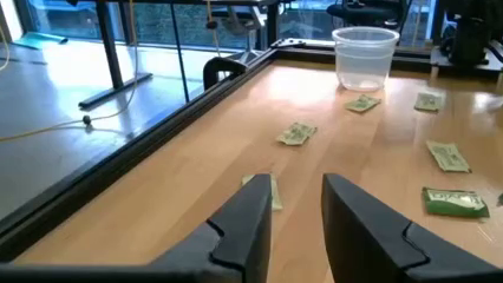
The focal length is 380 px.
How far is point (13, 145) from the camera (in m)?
2.439
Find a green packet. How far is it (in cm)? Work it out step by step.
Pixel: (446, 203)
Edges: (425, 200), (485, 205)
Size in the image = sqrt((485 - 425)^2 + (205 - 200)^2) = 60 px
Physical size: about 5.3 cm
Depth = focal length * physical size / size in the image = 380 * 5.3 / 60 = 33.6 cm
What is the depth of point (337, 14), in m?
2.786
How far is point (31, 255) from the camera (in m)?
0.315
